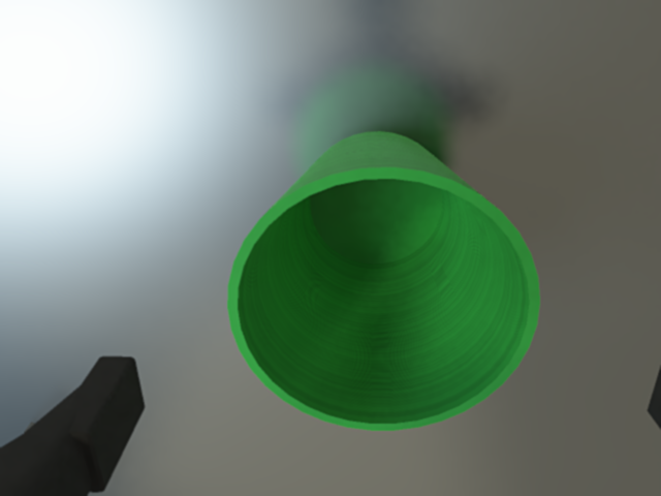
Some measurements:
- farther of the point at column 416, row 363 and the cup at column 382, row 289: the cup at column 382, row 289
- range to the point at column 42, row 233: 25.2 cm
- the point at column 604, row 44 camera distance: 20.1 cm
